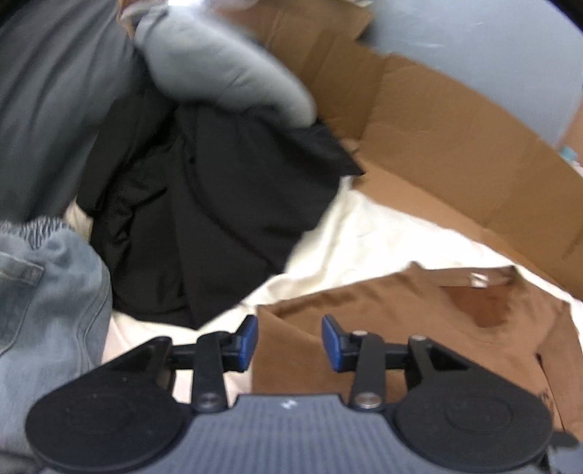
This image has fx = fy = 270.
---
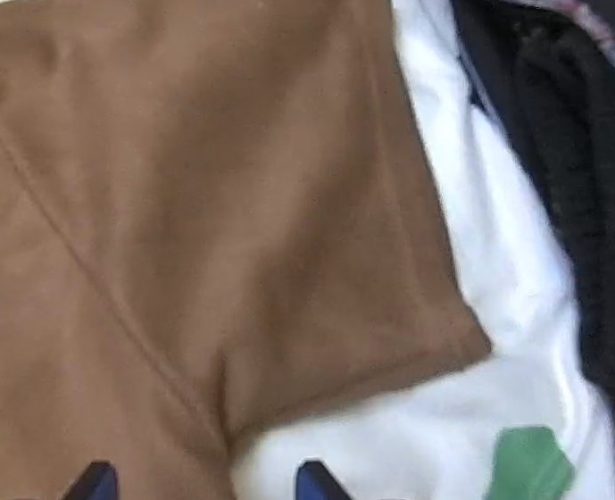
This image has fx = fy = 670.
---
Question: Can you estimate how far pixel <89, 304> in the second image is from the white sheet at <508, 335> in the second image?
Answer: about 6.0 inches

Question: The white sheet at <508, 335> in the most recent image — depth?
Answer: about 9.7 inches

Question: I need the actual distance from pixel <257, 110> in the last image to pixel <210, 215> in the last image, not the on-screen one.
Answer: about 1.9 inches

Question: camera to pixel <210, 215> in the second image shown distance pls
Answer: about 8.9 inches

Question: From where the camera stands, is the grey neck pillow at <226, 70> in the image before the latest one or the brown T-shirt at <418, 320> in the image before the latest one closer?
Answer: the grey neck pillow

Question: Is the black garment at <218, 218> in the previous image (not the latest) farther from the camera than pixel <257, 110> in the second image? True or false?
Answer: false

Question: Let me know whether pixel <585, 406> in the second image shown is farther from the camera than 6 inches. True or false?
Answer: true

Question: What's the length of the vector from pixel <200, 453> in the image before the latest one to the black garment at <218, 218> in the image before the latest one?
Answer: about 7.2 inches

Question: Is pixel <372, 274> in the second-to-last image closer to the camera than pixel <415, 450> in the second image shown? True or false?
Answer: false

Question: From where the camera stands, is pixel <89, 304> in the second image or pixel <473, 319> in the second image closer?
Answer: pixel <89, 304> in the second image

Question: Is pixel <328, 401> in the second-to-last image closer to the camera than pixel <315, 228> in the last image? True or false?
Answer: true

